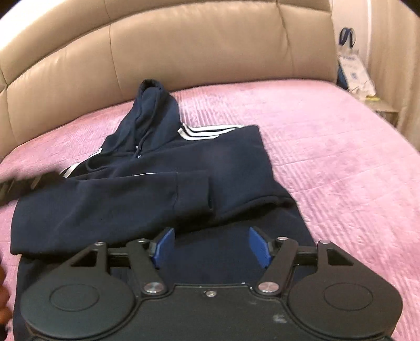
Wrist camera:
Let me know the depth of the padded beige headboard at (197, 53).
Close to 57.8 cm.
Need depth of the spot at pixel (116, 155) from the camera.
That's 37.8 cm.
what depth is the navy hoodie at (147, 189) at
20.8 cm, roughly.
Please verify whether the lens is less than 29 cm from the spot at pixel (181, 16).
no
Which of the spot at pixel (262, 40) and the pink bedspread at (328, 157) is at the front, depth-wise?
The closer one is the pink bedspread at (328, 157).
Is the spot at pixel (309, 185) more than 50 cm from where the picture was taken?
no
